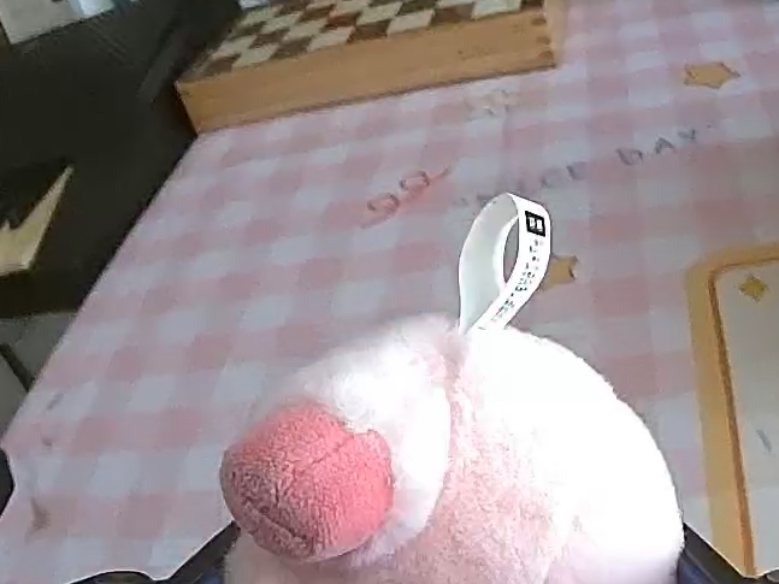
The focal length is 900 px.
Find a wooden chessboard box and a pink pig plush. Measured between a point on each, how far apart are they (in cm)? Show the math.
Wooden chessboard box: pixel (489, 17), depth ≈ 56.9 cm
Pink pig plush: pixel (449, 571), depth ≈ 10.0 cm
Difference across the image ≈ 22.9 cm
Depth difference = 56.9 - 10.0 = 46.9 cm
Distance = √(difference across the image² + depth difference²) = √(22.9² + 46.9²) = 52.2 cm
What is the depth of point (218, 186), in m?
0.588
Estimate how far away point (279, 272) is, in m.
0.485
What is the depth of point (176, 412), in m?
0.419
